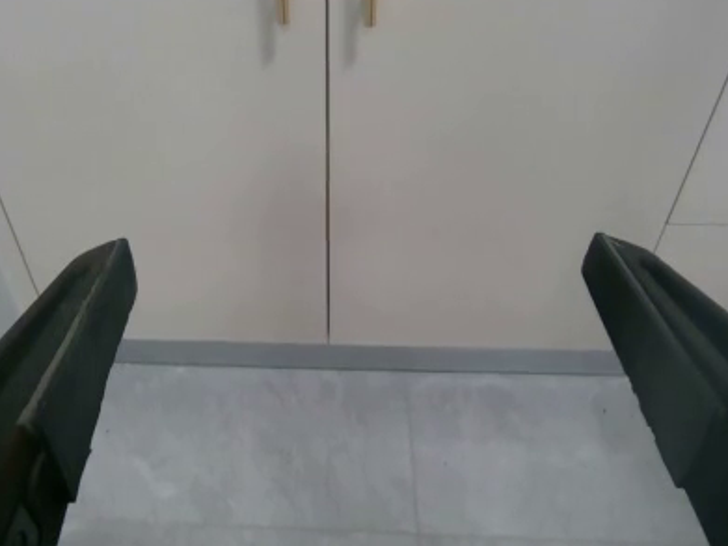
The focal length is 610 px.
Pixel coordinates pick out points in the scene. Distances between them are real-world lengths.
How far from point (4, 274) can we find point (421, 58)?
60.1 centimetres

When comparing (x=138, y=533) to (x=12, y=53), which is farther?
(x=138, y=533)

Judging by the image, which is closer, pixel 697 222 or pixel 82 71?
pixel 82 71

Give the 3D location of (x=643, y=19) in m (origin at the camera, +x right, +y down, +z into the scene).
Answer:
(0.263, -0.239, 0.598)

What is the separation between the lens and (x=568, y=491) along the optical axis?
2.772 ft

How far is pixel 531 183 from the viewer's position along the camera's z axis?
71.4 cm

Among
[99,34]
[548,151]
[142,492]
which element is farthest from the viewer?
[142,492]

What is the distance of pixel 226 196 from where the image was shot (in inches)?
28.14

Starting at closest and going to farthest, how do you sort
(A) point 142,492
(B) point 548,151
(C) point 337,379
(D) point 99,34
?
1. (D) point 99,34
2. (B) point 548,151
3. (A) point 142,492
4. (C) point 337,379

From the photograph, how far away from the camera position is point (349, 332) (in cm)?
87.0

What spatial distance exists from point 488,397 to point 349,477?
0.852ft

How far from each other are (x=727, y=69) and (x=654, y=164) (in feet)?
0.372

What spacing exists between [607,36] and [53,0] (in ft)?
1.760

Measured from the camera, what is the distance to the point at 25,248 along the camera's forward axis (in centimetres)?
75.3

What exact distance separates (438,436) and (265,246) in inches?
15.15

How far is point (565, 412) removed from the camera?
0.942 m

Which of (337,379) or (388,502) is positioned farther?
(337,379)

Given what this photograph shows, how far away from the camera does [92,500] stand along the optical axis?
0.795 m

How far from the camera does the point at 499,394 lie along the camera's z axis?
3.157 ft

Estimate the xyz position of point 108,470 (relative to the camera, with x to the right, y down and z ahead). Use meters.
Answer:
(-0.363, 0.281, 0.830)

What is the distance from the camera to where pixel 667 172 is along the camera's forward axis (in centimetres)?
70.6

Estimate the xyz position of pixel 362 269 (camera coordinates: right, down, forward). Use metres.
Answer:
(-0.005, -0.004, 0.794)

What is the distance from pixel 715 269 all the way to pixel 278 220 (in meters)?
0.561
